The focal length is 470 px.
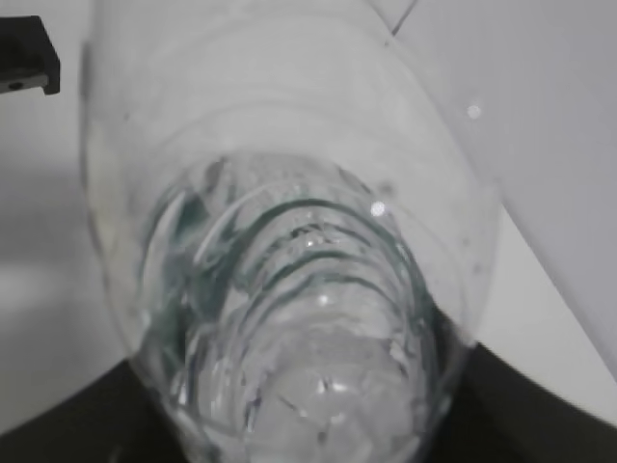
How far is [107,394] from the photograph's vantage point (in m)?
0.07

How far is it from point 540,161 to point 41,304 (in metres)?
0.41

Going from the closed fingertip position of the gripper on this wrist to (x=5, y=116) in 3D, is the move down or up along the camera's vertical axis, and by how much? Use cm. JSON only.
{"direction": "up", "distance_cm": 8.5}

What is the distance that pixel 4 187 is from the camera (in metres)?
0.27

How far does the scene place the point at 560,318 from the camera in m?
0.40

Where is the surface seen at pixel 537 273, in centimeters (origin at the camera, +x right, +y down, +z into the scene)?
(19.9, 5.2, 41.9)

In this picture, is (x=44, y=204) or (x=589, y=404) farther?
(x=589, y=404)

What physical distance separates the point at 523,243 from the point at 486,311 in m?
0.10

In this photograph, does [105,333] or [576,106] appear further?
[576,106]

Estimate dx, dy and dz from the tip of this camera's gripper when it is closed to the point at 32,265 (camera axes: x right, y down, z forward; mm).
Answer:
(-144, 1, 127)

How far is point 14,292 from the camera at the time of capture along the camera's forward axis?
0.781 feet

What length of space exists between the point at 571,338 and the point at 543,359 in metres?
0.05

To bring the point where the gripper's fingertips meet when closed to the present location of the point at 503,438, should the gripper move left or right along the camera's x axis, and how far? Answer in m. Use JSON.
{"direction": "right", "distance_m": 0.026}

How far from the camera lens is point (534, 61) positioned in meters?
0.41

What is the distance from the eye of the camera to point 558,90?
0.40 metres

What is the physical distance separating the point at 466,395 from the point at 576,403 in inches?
13.69

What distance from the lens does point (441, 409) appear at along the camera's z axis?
0.279ft

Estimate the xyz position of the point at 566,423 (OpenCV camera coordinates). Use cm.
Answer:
(3.4, 2.8, 6.4)

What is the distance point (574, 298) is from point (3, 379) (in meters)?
0.43

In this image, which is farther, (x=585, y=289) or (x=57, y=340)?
(x=585, y=289)

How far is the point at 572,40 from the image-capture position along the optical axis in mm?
369

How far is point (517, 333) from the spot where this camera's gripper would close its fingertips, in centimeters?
30.0

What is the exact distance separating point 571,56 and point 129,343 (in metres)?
0.38

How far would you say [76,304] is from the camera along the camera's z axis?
0.25 meters

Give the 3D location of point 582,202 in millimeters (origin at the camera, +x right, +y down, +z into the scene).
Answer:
(236, -10, 413)
